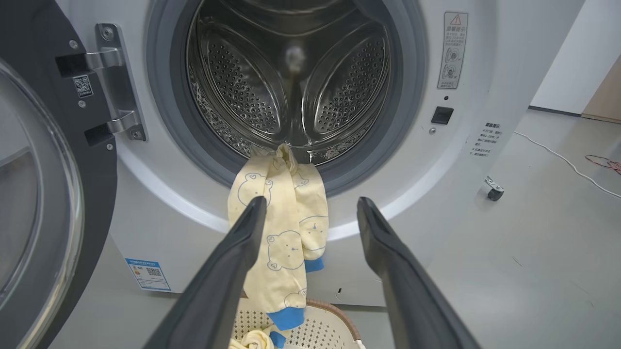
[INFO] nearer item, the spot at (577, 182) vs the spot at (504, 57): The spot at (504, 57).
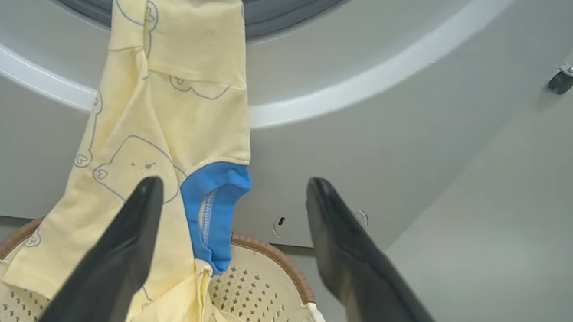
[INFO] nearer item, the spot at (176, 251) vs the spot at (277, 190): The spot at (176, 251).
